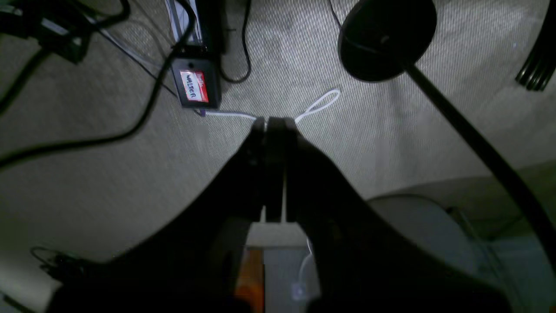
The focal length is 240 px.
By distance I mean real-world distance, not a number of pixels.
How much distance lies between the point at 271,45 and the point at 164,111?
1.134 ft

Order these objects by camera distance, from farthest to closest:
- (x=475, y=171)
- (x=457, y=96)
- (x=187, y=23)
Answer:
(x=475, y=171) → (x=457, y=96) → (x=187, y=23)

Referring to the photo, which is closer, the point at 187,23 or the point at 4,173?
the point at 187,23

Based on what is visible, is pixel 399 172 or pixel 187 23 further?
pixel 399 172

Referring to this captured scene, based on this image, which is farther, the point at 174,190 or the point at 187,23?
the point at 174,190

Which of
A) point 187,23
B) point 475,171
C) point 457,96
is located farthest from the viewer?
point 475,171

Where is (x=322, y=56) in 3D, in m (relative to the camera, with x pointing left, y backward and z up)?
(-0.105, -0.570, 0.239)

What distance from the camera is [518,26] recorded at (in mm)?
528

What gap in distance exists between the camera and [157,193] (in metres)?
0.91

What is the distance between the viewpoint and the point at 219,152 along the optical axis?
77.9 cm

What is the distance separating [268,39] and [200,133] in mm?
337

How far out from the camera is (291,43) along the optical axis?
1.798 feet

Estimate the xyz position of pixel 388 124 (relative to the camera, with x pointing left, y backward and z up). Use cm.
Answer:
(-33.5, -72.6, 9.7)

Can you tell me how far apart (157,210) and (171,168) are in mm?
282

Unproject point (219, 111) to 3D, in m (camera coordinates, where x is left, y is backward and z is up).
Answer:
(0.166, -0.670, 0.127)

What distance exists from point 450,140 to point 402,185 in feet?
0.80

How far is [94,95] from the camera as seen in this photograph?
0.62m

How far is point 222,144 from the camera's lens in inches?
29.62

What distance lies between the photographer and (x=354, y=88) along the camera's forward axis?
24.96 inches

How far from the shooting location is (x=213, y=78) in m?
0.51

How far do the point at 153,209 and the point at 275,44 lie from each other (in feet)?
2.67

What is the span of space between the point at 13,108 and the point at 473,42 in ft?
3.89

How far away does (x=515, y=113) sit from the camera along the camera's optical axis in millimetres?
699
